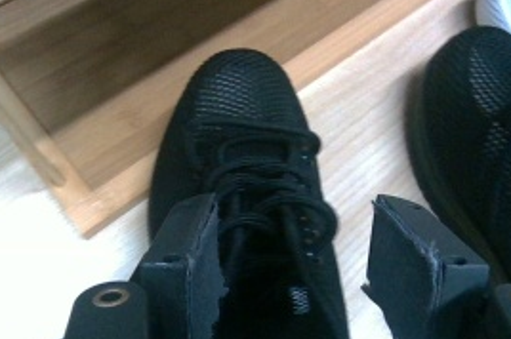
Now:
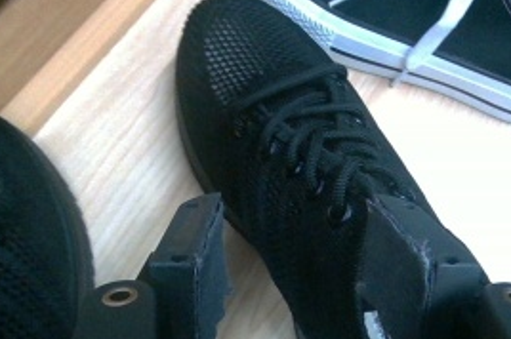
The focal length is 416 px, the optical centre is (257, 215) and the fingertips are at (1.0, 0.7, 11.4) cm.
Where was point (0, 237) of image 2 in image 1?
[310, 156]
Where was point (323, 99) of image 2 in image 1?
out of view
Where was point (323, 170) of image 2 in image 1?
out of view
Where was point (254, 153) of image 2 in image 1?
out of view
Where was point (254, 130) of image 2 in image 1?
out of view
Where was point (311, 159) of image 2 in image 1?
out of view
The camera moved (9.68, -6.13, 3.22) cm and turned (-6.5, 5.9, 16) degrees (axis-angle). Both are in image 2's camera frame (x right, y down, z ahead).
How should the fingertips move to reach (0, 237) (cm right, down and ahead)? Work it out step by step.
Same point in image 1: (310, 156)
Lens distortion: small
Without the rotation = (310, 156) rotated by (6.5, -5.9, -16) degrees = (243, 101)
Disparity in x = 243 - 0 = 243 px
Pixels from centre = 243 - 257 = -14 px
Depth = (focal length * move right - pixels from centre * move ahead) / disparity = (416 * 9.68 - (-14) * 3.22) / 243 = (4026.88 - (-45.08)) / 243 = 4071.96 / 243 = 16.8 cm
Right of the camera = (x - centre x) * depth / focal length = (0 - 257) * 16.8 / 416 = -10.4 cm
Down from the camera = (y - centre y) * depth / focal length = (237 - 215) * 16.8 / 416 = 0.9 cm
Offset = (right, down, depth) - fingertips = (-10.4, 0.9, 16.8) - (1.0, 0.7, 11.4) = (-11.4, 0.2, 5.4) cm
Between the fingers? no
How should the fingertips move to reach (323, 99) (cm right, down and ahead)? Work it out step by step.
Same point in image 1: out of view, so can't triangulate
Estimated depth ~ 18.8 cm
Right of the camera = (x - centre x) * depth / focal length = (323 - 257) * 18.8 / 416 = 3.0 cm
Down from the camera = (y - centre y) * depth / focal length = (99 - 215) * 18.8 / 416 = -5.2 cm
Offset = (right, down, depth) - fingertips = (3.0, -5.2, 18.8) - (1.0, 0.7, 11.4) = (2.0, -5.9, 7.4) cm
Between the fingers? no
